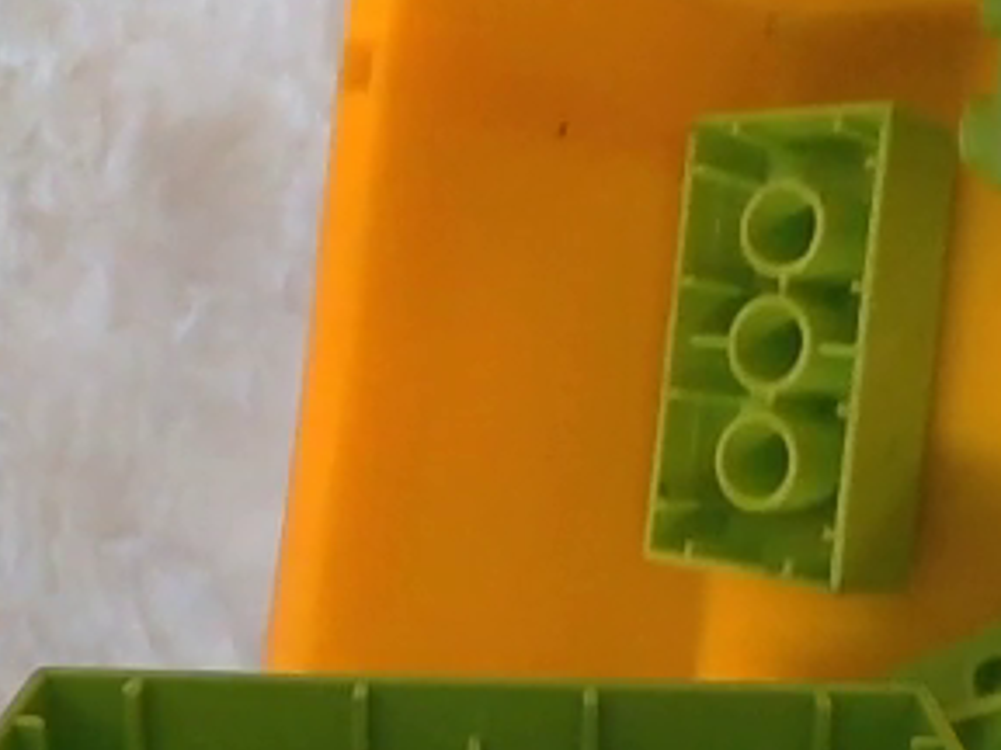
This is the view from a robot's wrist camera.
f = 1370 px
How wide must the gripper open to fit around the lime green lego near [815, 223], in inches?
The lime green lego near [815, 223]: about 1.4 in.
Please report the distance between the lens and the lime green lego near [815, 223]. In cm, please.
Depth: 19.0 cm.
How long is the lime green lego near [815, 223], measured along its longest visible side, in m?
About 0.063 m, I think.
